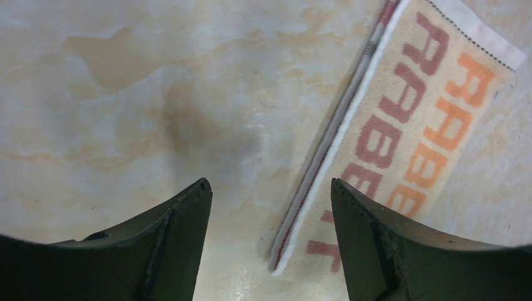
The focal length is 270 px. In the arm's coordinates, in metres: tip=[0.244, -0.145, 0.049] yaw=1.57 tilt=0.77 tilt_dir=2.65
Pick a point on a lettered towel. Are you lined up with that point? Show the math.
Lettered towel: pixel (444, 62)
Spot straight below the gripper: (247, 168)
Offset right in the picture ≈ 0.166 m
Offset up in the picture ≈ 0.076 m
Picture right, in the arm's axes = (cos(yaw), sin(yaw)) = (cos(1.57), sin(1.57)) = (0.001, 1.000)
Picture up, in the arm's axes = (-sin(yaw), cos(yaw)) = (-1.000, 0.001)
Move = offset right × picture right + offset up × picture up = 0.166 × (0.001, 1.000) + 0.076 × (-1.000, 0.001) = (-0.076, 0.166) m
New position = tip + move = (0.244, -0.145) + (-0.076, 0.166) = (0.168, 0.021) m
Length of the move = √((-0.076)² + 0.166²) = 0.183 m
Lined up (within 0.02 m)? 0.183 ≥ 0.02, so no
